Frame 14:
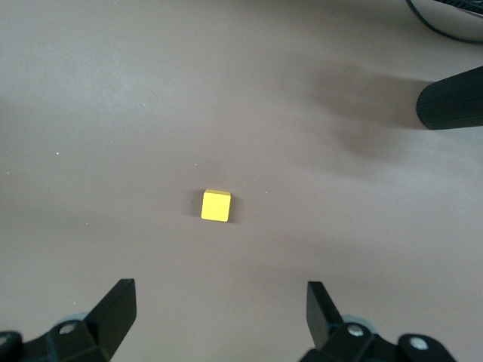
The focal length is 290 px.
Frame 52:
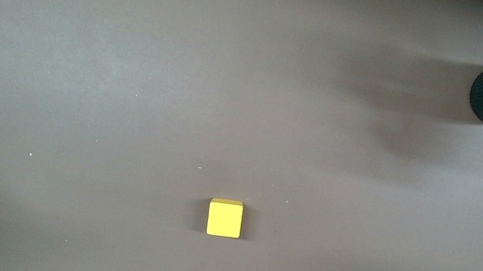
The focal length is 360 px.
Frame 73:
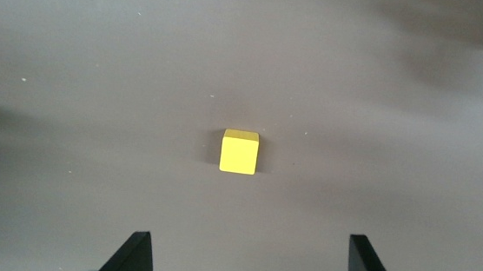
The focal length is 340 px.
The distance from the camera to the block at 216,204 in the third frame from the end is 54 centimetres.
